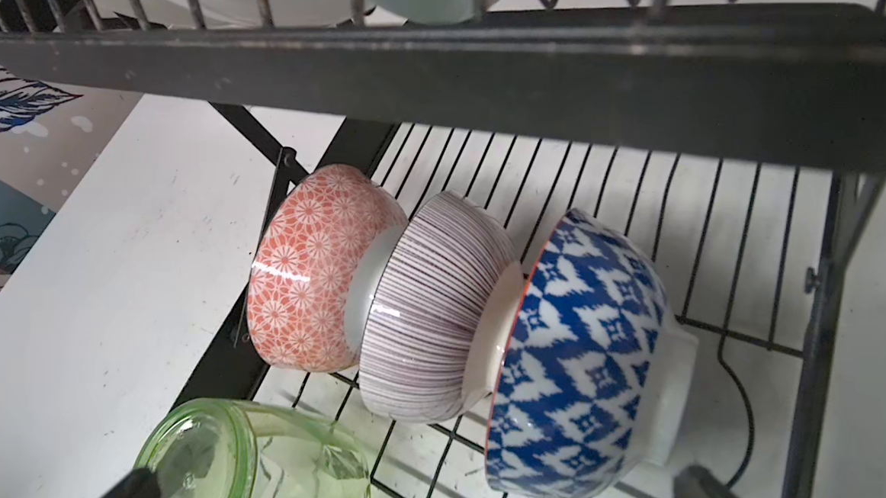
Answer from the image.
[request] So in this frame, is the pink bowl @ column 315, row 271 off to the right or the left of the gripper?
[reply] Left
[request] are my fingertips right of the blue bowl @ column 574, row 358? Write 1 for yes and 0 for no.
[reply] 0
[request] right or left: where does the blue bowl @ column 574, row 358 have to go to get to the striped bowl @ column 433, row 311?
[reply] Left
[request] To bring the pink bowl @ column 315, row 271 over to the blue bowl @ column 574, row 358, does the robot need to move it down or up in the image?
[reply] Down
